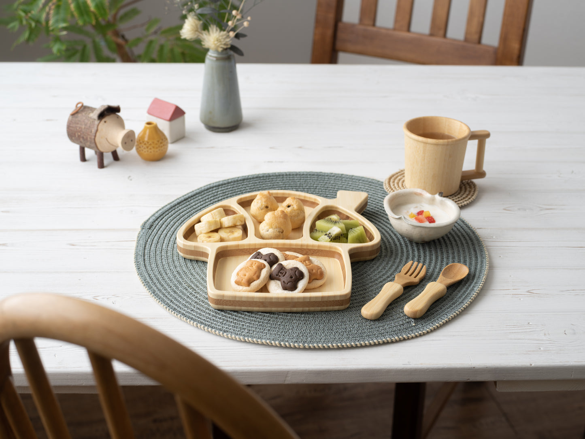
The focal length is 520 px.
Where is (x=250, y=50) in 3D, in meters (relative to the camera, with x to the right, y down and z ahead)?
(-0.28, -1.14, 3.54)

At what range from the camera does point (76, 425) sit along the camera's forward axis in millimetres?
1518

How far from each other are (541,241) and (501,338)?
27cm

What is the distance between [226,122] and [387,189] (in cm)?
43

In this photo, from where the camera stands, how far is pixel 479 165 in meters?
1.01

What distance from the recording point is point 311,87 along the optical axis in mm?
1499

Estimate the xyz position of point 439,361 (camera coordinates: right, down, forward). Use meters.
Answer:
(0.18, 0.17, 0.64)

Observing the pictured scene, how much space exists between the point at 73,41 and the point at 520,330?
2245 millimetres

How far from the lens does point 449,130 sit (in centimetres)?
99

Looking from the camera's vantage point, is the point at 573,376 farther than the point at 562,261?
No

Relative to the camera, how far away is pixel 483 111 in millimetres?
1351

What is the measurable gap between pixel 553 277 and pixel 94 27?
224cm

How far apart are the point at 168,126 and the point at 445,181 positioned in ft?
1.97

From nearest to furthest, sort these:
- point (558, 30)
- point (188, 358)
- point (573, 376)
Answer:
point (188, 358), point (573, 376), point (558, 30)

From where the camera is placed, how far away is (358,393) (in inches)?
64.9

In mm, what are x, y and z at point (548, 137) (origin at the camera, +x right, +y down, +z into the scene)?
(600, -192, 1223)

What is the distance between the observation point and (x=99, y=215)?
3.00 feet

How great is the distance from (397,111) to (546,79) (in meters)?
0.56

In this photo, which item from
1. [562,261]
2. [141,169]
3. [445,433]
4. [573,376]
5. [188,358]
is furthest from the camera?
[445,433]

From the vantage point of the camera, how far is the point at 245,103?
1.38m

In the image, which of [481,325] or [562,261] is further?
[562,261]

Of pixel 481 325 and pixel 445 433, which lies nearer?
pixel 481 325

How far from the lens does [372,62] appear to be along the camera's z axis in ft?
12.9
